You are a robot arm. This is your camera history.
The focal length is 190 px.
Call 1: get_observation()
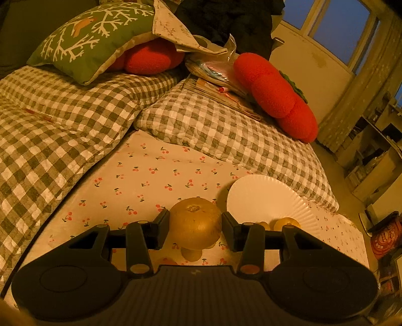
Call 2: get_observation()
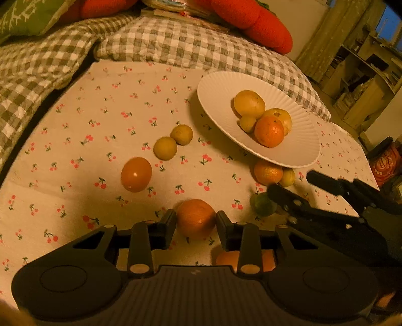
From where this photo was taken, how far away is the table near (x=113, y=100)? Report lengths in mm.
244
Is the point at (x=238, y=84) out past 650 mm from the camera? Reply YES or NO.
NO.
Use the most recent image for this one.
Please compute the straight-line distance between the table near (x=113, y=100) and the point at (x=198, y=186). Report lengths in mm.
178
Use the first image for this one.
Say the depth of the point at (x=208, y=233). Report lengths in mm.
134
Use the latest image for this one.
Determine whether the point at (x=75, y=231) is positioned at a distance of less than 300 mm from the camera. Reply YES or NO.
YES.
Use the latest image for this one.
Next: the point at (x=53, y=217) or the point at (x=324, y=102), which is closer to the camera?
point at (x=53, y=217)
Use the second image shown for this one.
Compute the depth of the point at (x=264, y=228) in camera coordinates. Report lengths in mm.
193
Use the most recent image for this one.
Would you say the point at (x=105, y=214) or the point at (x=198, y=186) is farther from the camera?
point at (x=198, y=186)
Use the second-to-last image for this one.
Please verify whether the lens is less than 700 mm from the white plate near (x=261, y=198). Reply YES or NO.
YES.
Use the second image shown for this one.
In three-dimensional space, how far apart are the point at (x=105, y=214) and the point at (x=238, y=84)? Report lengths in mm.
286
